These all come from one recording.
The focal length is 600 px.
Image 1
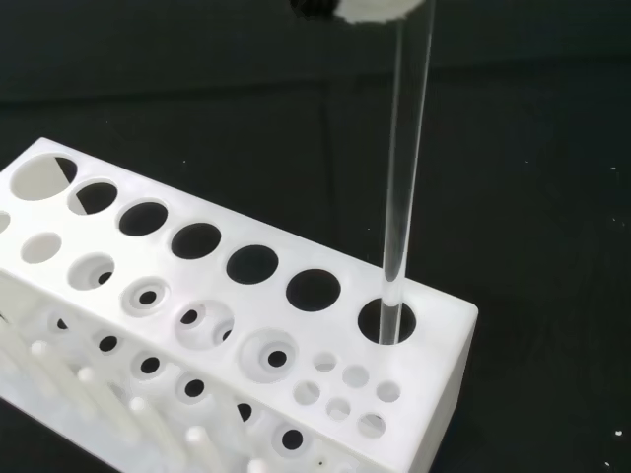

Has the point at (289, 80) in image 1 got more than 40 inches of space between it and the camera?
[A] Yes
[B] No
B
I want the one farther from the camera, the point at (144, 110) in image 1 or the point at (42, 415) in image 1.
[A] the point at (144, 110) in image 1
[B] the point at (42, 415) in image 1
A
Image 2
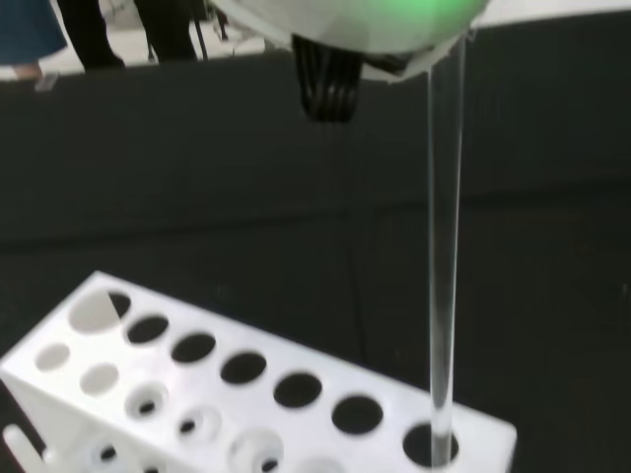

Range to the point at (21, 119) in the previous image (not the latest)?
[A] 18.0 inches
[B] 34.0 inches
A
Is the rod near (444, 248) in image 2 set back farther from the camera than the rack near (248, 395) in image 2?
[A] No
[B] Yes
A
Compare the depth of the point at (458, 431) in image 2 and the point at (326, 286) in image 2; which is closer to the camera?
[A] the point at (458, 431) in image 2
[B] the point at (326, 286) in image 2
A
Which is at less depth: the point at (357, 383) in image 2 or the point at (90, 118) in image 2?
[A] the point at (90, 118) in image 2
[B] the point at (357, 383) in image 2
B
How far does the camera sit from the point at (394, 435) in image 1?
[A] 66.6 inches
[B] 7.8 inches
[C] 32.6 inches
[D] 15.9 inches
B
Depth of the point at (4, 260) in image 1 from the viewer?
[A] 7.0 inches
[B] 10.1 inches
B
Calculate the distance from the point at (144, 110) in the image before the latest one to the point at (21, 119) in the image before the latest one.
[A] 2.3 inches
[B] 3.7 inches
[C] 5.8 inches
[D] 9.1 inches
B
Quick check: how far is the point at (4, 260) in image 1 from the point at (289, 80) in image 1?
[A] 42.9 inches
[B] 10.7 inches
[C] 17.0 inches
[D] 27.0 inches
B
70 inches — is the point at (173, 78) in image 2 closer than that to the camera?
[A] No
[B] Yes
B
